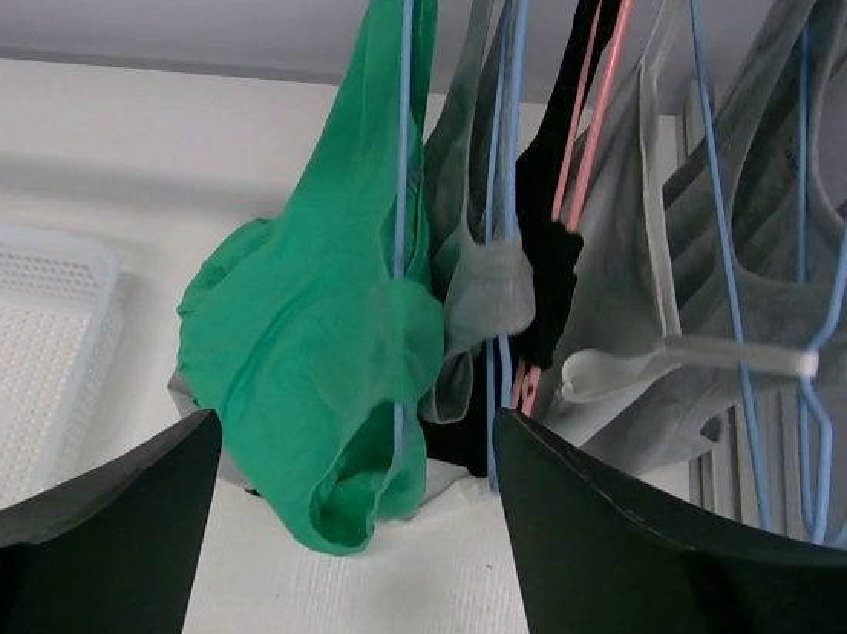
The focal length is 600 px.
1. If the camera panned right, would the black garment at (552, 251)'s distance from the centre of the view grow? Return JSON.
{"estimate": "no"}
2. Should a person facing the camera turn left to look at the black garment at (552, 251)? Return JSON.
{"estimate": "yes"}
